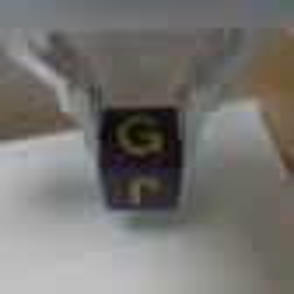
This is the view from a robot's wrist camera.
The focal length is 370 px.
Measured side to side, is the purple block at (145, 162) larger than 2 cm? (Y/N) Y.
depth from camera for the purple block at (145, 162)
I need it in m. 0.178 m.
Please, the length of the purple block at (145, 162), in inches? 2.2 in.
